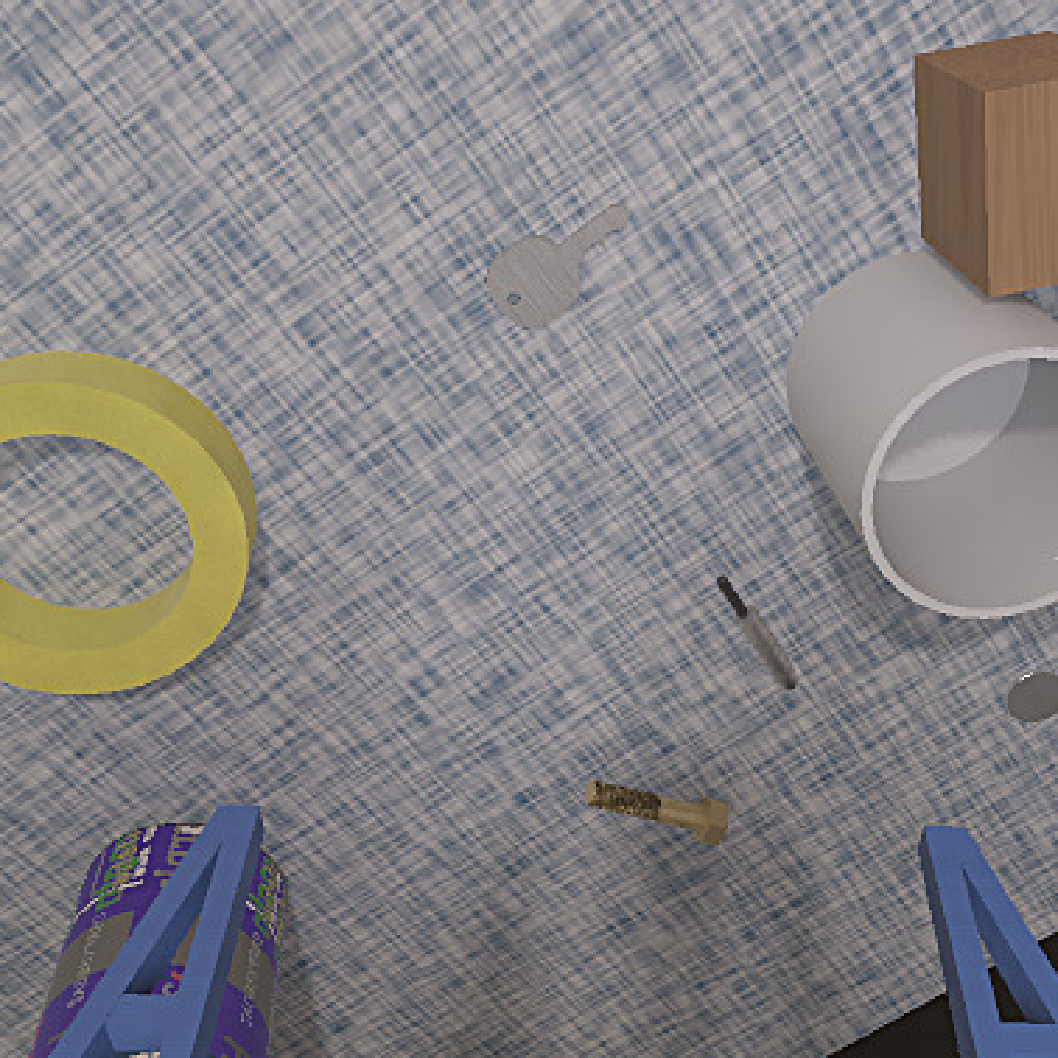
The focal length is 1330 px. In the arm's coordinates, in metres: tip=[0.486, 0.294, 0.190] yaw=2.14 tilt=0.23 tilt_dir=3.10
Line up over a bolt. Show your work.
Bolt: pixel (661, 810)
Spot straight below the gripper: (481, 166)
Offset right in the image ≈ 0.061 m
Offset up in the image ≈ -0.236 m
Image right, in the arm's axes = (cos(yaw), sin(yaw)) = (cos(2.14), sin(2.14)) = (-0.539, 0.842)
Image up, in the arm's axes = (-sin(yaw), cos(yaw)) = (-0.842, -0.539)
Move = offset right × image right + offset up × image up = 0.061 × (-0.539, 0.842) + (-0.236) × (-0.842, -0.539) = (0.166, 0.179) m
Goal = tip + move = (0.486, 0.294) + (0.166, 0.179) = (0.652, 0.473) m
Length of the move = √(0.166² + 0.179²) = 0.244 m
Lined up to begin with (within 0.02 m)? 0.244 ≥ 0.02, so no
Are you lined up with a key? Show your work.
Key: pixel (547, 270)
Spot straight below the gripper: (481, 166)
Offset right in the image ≈ 0.020 m
Offset up in the image ≈ -0.032 m
Image right, in the arm's axes = (cos(yaw), sin(yaw)) = (cos(2.14), sin(2.14)) = (-0.539, 0.842)
Image up, in the arm's axes = (-sin(yaw), cos(yaw)) = (-0.842, -0.539)
Move = offset right × image right + offset up × image up = 0.020 × (-0.539, 0.842) + (-0.032) × (-0.842, -0.539) = (0.016, 0.034) m
Goal = tip + move = (0.486, 0.294) + (0.016, 0.034) = (0.502, 0.328) m
Length of the move = √(0.016² + 0.034²) = 0.038 m
Lined up (within 0.02 m)? 0.038 ≥ 0.02, so no
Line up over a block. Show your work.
Block: pixel (1028, 160)
Spot straight below the gripper: (481, 166)
Offset right in the image ≈ 0.142 m
Offset up in the image ≈ 0.012 m
Image right, in the arm's axes = (cos(yaw), sin(yaw)) = (cos(2.14), sin(2.14)) = (-0.539, 0.842)
Image up, in the arm's axes = (-sin(yaw), cos(yaw)) = (-0.842, -0.539)
Move = offset right × image right + offset up × image up = 0.142 × (-0.539, 0.842) + 0.012 × (-0.842, -0.539) = (-0.087, 0.113) m
Goal = tip + move = (0.486, 0.294) + (-0.087, 0.113) = (0.399, 0.407) m
Length of the move = √((-0.087)² + 0.113²) = 0.143 m
Lined up to begin with (within 0.02 m)? 0.143 ≥ 0.02, so no
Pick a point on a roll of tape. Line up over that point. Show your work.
Roll of tape: pixel (20, 619)
Spot straight below the gripper: (481, 166)
Offset right in the image ≈ -0.149 m
Offset up in the image ≈ -0.141 m
Image right, in the arm's axes = (cos(yaw), sin(yaw)) = (cos(2.14), sin(2.14)) = (-0.539, 0.842)
Image up, in the arm's axes = (-sin(yaw), cos(yaw)) = (-0.842, -0.539)
Move = offset right × image right + offset up × image up = -0.149 × (-0.539, 0.842) + (-0.141) × (-0.842, -0.539) = (0.199, -0.049) m
Goal = tip + move = (0.486, 0.294) + (0.199, -0.049) = (0.685, 0.245) m
Length of the move = √(0.199² + (-0.049)²) = 0.205 m
Lined up to begin with (within 0.02 m)? 0.205 ≥ 0.02, so no
